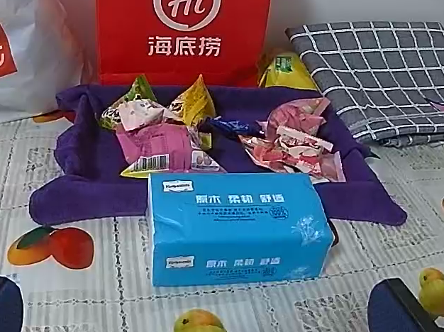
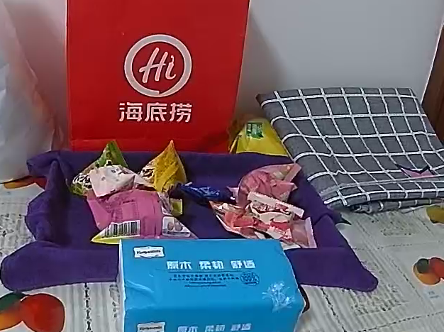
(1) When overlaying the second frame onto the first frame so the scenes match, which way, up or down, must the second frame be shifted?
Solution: up
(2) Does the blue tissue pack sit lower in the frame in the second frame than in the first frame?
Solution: yes
